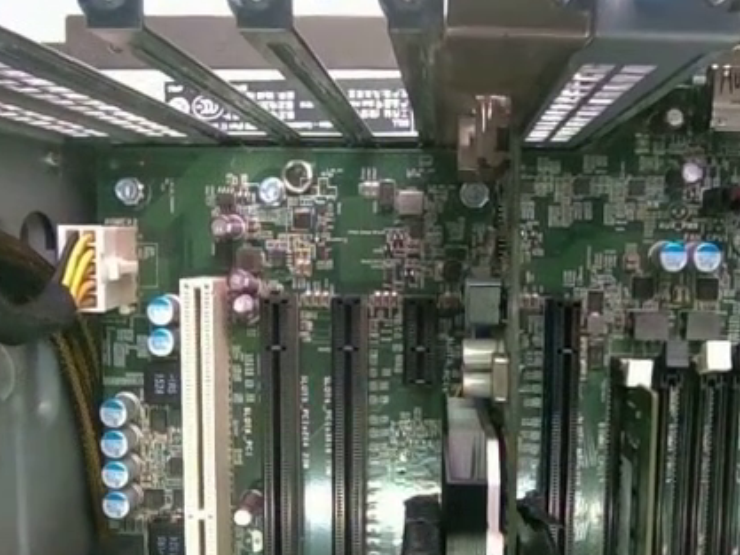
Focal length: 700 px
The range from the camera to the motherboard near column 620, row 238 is 0.197 m.
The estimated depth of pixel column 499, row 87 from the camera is 0.126 m.
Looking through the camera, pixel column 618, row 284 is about 0.197 m away.
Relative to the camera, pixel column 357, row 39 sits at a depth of 0.106 m.
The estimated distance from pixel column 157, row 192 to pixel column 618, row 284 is 0.137 m.
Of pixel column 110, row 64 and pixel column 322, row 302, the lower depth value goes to pixel column 110, row 64.
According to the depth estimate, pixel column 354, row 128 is 0.184 m from the camera.
